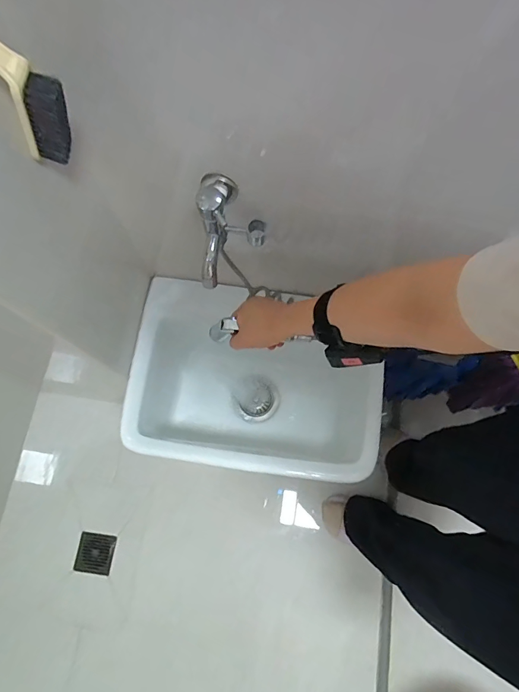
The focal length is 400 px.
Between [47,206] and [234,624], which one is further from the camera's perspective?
[234,624]

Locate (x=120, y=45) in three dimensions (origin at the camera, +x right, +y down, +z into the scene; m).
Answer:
(-0.130, -0.283, 0.377)

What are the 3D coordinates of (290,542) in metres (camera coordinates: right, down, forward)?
(0.098, 0.616, 1.255)

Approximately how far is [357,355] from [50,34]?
44.4 cm

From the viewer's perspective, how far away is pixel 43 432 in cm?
120.7

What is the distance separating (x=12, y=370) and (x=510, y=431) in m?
1.205

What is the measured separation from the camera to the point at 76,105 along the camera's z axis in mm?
446

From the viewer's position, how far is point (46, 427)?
1.208 metres

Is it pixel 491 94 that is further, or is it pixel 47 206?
pixel 47 206

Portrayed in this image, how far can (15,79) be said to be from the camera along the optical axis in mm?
313

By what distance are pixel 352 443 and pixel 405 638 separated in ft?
1.928

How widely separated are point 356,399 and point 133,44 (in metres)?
0.807

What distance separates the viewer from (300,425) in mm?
983

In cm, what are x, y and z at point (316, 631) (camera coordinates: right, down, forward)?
(18.1, 91.1, 127.8)

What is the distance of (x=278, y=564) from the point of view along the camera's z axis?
4.157 ft

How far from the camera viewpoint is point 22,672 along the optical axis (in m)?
1.211

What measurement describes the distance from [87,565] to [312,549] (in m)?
0.659

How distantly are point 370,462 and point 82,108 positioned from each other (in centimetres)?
65.9

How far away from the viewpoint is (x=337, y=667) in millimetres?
1242

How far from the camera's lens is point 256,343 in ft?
1.799

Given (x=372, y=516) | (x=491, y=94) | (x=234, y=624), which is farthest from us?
(x=234, y=624)

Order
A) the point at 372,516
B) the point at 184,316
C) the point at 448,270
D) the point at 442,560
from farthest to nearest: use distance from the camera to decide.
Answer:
the point at 372,516 → the point at 184,316 → the point at 442,560 → the point at 448,270

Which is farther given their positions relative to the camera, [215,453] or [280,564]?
[280,564]
